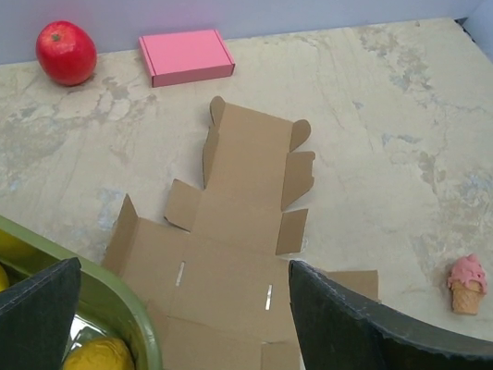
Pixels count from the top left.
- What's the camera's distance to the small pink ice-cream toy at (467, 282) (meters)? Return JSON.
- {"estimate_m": 0.419}
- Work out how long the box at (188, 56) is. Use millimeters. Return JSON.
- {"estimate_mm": 131}
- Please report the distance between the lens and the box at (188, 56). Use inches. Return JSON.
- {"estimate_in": 21.0}
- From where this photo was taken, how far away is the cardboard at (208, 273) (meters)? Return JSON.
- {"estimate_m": 0.414}
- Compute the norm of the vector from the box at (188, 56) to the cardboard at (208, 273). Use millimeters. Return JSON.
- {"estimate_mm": 324}
